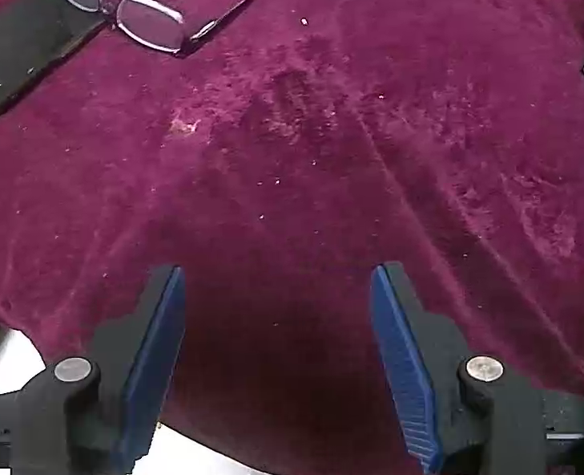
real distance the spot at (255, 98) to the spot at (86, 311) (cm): 15.3
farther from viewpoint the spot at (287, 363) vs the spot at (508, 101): spot at (508, 101)
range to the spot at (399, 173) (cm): 26.6
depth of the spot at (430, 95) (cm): 29.5
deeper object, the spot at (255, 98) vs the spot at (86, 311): spot at (255, 98)
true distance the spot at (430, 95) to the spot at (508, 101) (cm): 5.6
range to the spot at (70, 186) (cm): 24.5
